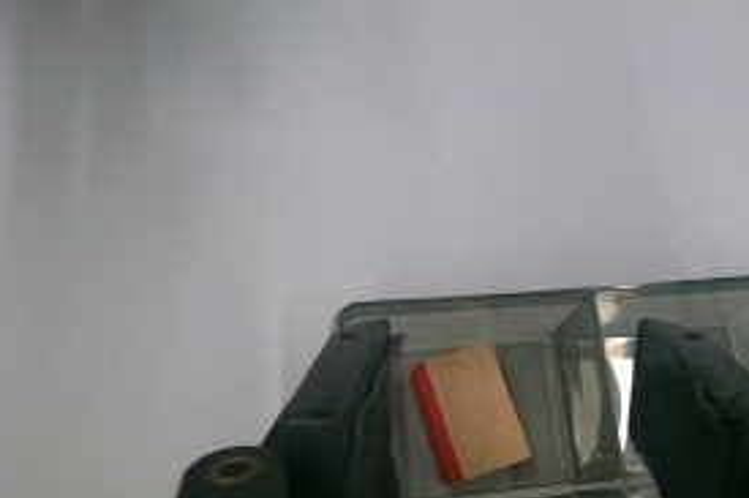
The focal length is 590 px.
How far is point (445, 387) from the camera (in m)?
0.16
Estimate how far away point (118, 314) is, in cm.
17.6
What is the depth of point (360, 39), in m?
0.21
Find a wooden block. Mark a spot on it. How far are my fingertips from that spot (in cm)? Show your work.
Where the fingertips would meet: pixel (508, 360), depth ≈ 11.2 cm
Wooden block: pixel (477, 436), depth ≈ 16.2 cm
Ahead = object depth − fingertip depth = 16.2 − 11.2 = 5.0 cm
Right of the fingertips ≈ -0.4 cm
Down from the fingertips ≈ 2.4 cm
Distance = √(ahead² + right² + down²) = √(5.0² + (-0.4)² + 2.4²) = 5.6 cm
